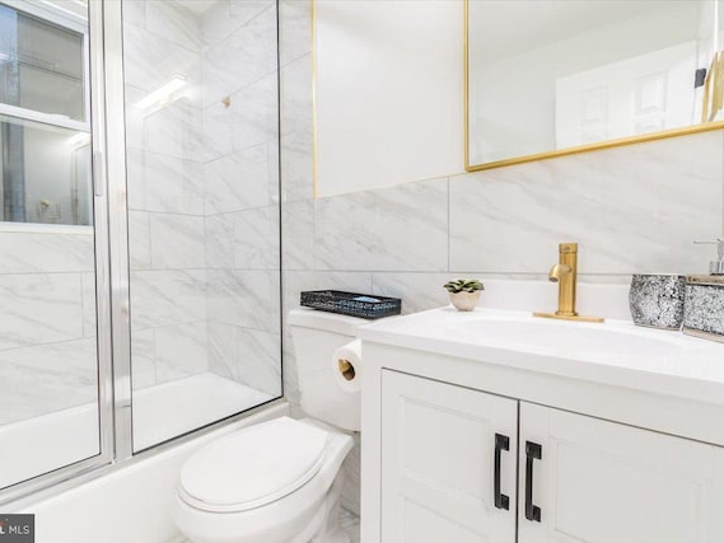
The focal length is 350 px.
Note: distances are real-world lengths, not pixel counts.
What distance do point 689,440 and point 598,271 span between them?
0.52 m

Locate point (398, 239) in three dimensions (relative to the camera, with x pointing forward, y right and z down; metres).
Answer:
(1.24, 0.13, -0.11)

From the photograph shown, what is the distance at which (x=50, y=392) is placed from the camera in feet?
5.18

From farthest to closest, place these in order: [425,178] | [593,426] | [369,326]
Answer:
[425,178]
[369,326]
[593,426]

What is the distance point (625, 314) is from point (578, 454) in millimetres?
483

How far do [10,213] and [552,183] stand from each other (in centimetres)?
213

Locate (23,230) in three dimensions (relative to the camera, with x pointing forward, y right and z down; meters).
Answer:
(1.53, -1.51, -0.18)

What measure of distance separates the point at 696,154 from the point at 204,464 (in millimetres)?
1415

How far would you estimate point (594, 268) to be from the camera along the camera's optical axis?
35.4 inches

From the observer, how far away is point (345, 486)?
140cm

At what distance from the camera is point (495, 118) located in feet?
3.39

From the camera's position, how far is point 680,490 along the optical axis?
1.51 feet

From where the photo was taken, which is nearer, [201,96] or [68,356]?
[68,356]

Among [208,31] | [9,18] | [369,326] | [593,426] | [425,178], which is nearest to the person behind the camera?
[593,426]

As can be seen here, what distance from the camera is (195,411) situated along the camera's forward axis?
5.33 ft

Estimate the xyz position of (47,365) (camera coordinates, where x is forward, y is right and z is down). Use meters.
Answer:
(1.58, -1.45, 0.44)

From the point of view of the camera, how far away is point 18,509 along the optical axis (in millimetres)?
965

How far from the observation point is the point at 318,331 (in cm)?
121

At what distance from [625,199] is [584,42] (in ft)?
1.36

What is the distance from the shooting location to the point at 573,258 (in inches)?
34.7

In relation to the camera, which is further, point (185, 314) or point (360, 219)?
point (185, 314)

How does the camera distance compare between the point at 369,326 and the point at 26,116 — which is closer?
the point at 369,326

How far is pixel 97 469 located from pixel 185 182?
1478 millimetres
